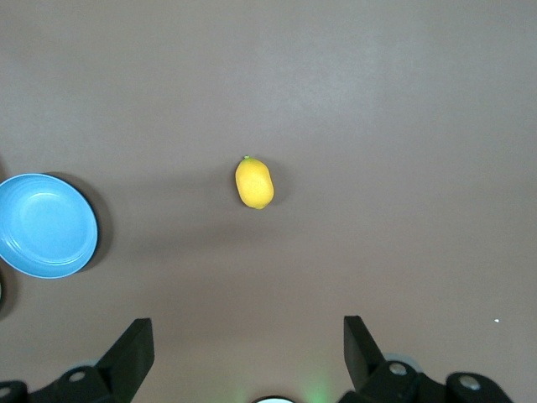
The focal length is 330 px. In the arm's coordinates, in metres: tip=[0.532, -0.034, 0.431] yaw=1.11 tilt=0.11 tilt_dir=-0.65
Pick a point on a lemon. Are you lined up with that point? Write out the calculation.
Lemon: at (254, 183)
Going straight down, the gripper lands at: (266, 188)
Error right in the image ≈ -0.018 m
Error up in the image ≈ 0.008 m
Image right, in the arm's axes = (cos(yaw), sin(yaw)) = (cos(1.11), sin(1.11)) = (0.445, 0.896)
Image up, in the arm's axes = (-sin(yaw), cos(yaw)) = (-0.896, 0.445)
Move = error right · image right + error up · image up = -0.018 · (0.445, 0.896) + 0.008 · (-0.896, 0.445) = (-0.015, -0.013) m
Target = tip + move = (0.532, -0.034) + (-0.015, -0.013) = (0.517, -0.047) m
Length of the move = √((-0.015)² + (-0.013)²) = 0.01985 m
Lined up (within 0.02 m)? 0.01985 < 0.02, so yes
